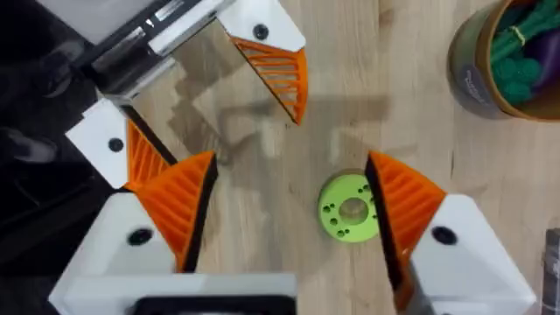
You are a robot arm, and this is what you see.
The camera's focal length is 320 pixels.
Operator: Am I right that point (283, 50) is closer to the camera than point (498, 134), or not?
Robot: yep
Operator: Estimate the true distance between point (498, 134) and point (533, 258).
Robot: 0.184 metres
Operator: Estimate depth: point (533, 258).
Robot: 0.435 metres
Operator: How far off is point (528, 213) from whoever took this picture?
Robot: 0.422 metres
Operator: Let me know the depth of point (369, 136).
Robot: 0.409 metres
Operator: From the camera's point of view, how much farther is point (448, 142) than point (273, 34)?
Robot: 0.187 metres
